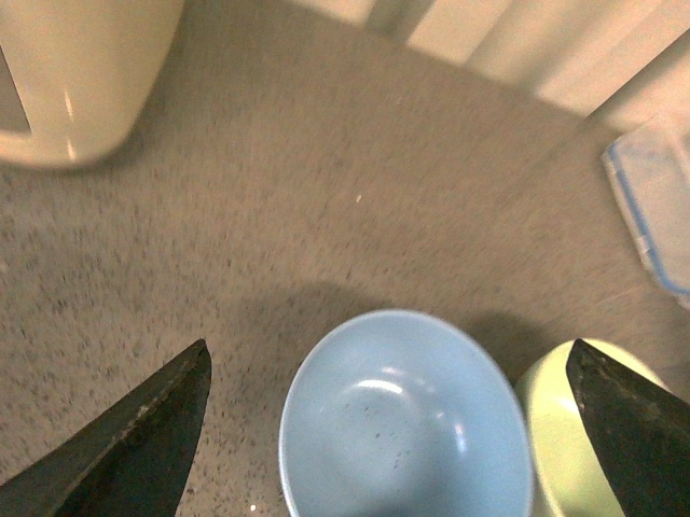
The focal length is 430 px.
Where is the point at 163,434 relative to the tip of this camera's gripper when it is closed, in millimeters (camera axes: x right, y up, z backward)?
(-42, -10, 24)

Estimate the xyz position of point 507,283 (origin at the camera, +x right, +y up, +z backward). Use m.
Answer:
(0.126, -0.015, -0.333)

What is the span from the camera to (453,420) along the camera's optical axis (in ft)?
0.786

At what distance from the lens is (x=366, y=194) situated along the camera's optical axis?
0.324 meters

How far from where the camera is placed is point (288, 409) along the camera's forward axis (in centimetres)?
17.5

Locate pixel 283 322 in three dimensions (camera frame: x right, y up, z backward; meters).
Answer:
(-0.036, -0.034, -0.253)

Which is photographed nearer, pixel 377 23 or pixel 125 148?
pixel 125 148

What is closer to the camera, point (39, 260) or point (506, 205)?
point (39, 260)

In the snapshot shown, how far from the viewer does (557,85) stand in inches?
19.42

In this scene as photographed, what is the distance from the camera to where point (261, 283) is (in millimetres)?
259

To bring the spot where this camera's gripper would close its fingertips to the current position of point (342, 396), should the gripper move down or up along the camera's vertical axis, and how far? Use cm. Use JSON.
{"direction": "down", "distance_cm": 5.0}

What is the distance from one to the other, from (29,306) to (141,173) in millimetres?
98

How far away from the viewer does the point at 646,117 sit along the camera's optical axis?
1.646ft

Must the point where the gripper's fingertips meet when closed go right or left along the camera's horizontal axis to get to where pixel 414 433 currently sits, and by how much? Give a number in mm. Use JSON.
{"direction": "right", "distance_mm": 30}

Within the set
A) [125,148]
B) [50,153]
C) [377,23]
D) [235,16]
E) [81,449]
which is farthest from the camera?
[377,23]

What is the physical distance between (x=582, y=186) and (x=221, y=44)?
0.371 metres

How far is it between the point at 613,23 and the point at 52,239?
521 mm

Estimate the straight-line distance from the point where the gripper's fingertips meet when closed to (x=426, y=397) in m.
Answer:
0.157

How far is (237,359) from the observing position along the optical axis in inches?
9.21

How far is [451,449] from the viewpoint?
0.766 feet

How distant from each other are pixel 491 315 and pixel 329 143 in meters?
0.178

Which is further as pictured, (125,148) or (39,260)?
(125,148)

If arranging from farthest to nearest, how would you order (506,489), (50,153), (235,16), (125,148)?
(235,16), (125,148), (50,153), (506,489)

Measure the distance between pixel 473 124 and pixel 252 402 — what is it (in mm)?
335

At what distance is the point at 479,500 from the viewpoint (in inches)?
8.24

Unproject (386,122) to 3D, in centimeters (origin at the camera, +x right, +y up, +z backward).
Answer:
(3.6, 12.4, -37.2)

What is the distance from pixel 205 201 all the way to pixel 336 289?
100 millimetres
